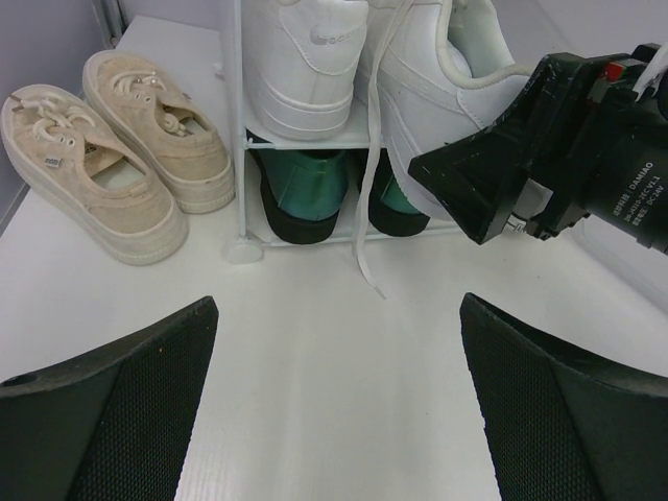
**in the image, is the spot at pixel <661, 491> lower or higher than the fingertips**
Lower

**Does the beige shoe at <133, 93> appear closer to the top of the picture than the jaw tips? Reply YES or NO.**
YES

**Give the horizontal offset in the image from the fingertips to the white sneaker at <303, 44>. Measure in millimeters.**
Left: 21mm

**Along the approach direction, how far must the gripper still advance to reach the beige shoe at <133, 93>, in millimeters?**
321mm

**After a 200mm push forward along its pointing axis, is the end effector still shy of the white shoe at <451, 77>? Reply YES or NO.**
NO

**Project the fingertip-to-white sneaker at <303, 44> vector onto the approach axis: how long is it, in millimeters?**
181mm

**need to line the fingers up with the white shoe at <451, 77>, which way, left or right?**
Right

